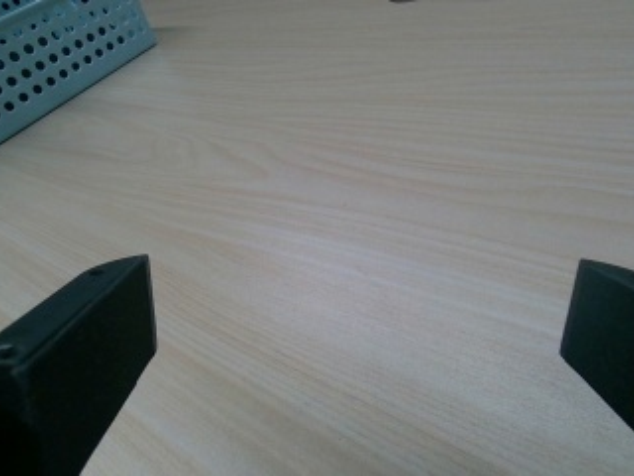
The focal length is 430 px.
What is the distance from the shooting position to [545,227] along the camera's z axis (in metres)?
0.164

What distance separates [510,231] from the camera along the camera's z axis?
0.168m

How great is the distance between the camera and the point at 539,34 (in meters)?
0.272

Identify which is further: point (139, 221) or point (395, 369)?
point (139, 221)

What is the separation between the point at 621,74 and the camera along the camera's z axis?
220 mm

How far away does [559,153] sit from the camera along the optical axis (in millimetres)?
191

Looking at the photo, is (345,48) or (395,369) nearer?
(395,369)

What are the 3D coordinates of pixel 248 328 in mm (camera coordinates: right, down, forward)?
(-27, 35, 169)

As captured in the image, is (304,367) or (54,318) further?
(304,367)

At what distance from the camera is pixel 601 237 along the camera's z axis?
6.09 inches

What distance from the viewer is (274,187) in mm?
232

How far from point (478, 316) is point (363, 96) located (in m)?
0.178

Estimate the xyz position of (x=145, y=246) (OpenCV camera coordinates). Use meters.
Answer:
(-0.090, 0.005, 0.225)

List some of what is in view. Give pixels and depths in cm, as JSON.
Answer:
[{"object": "basket", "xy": [4, 80], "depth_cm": 37.4}]

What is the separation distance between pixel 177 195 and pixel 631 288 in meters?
0.228

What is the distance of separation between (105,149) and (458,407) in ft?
1.002

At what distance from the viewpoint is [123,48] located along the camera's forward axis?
1.487 ft

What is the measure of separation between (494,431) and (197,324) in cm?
11.6
